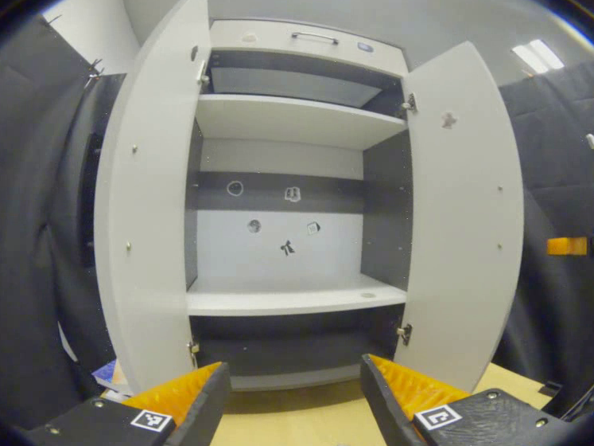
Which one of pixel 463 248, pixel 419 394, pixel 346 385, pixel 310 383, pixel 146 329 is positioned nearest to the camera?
pixel 419 394

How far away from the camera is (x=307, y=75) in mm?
594

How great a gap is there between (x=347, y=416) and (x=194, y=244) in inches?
26.39

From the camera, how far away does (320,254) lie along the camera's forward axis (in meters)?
0.783

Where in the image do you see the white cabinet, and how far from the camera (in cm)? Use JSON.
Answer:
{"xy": [287, 120], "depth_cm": 57.5}

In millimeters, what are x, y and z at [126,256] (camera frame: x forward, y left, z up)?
(199, 161, -33)

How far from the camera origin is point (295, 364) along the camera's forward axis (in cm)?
53.3

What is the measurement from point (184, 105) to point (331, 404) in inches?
33.00

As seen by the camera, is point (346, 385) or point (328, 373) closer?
point (328, 373)

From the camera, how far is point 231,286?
2.010 ft

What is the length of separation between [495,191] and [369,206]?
18.25 inches

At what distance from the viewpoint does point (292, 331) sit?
0.716 meters

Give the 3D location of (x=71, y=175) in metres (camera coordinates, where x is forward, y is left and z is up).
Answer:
(0.714, 0.913, 0.242)

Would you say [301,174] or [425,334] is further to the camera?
[301,174]

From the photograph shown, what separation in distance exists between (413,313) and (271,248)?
0.444 metres

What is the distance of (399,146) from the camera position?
598 mm

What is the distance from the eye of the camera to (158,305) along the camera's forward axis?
281 mm

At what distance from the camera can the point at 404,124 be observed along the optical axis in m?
0.544
